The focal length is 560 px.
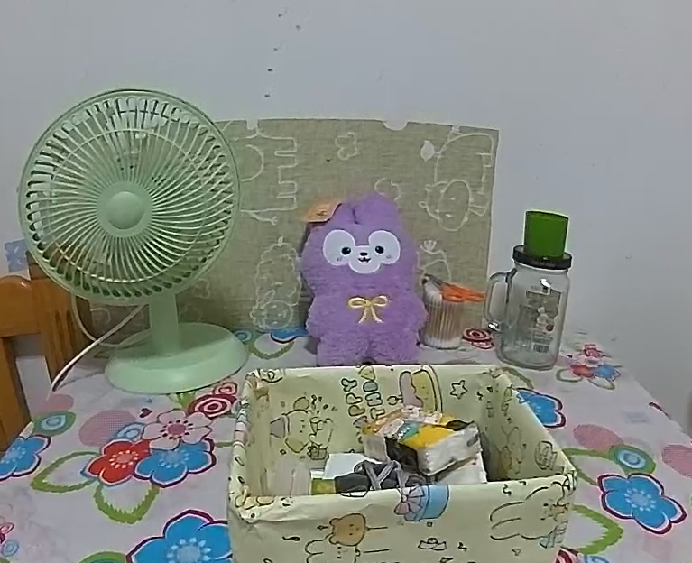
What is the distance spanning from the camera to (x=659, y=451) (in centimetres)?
47.7

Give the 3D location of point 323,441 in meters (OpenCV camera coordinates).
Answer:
(-0.018, 0.124, 0.419)

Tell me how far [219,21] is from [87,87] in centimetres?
19.3

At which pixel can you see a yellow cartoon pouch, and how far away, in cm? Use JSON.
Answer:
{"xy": [430, 442], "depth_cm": 33.9}

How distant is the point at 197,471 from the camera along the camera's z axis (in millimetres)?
445

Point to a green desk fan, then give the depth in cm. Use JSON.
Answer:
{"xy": [133, 235], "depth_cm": 49.3}

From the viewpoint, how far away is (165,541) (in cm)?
35.7

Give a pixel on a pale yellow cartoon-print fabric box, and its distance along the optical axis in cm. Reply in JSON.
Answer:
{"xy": [403, 550], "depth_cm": 28.0}

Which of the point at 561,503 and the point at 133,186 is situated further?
the point at 133,186

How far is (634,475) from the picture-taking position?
0.438 m

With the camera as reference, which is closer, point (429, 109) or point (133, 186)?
point (133, 186)

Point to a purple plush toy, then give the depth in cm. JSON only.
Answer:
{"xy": [363, 293], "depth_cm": 64.1}

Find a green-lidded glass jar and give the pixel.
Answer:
[540,298]

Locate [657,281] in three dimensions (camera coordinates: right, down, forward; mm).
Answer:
(500, -23, 803)

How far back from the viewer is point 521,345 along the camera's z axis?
65.9 centimetres

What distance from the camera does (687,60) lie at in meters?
0.706

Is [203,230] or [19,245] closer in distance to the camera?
[203,230]

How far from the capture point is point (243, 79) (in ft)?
2.248

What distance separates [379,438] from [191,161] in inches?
11.96

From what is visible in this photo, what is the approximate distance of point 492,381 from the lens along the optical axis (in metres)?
0.420

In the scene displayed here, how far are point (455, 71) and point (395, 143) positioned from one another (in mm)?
130

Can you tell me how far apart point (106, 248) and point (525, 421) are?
15.54 inches
